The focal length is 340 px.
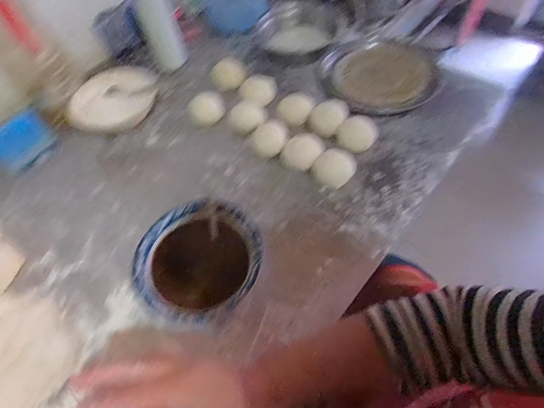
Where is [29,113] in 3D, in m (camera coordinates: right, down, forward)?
(-0.473, -0.177, 0.658)

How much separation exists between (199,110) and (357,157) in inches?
12.69

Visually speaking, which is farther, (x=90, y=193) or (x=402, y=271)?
(x=402, y=271)

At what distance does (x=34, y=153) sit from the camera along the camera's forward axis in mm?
648

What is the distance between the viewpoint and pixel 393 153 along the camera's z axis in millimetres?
591

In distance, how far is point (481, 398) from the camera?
0.289m

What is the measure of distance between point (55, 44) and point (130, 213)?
40.9 centimetres

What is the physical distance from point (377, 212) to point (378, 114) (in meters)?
0.201

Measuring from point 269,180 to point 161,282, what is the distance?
9.21 inches

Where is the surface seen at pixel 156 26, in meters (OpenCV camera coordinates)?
(-0.246, -0.375, 0.716)

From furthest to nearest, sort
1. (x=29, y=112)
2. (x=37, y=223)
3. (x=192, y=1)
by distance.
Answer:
(x=192, y=1), (x=29, y=112), (x=37, y=223)

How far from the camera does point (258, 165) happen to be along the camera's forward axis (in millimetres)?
578

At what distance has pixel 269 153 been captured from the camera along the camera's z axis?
0.626 metres

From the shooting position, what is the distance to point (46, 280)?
51.1 cm

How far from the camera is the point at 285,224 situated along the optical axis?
538 millimetres

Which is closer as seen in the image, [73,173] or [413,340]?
[413,340]

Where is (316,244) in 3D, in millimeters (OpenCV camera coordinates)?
(67, 62, 512)

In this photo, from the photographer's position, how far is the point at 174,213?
50.0 cm

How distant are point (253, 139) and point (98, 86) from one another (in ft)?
1.134

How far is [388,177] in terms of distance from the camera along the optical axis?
1.859 ft

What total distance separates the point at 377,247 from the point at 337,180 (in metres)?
0.123

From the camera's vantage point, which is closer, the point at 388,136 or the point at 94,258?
the point at 94,258

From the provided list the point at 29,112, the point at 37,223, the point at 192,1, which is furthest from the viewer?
the point at 192,1
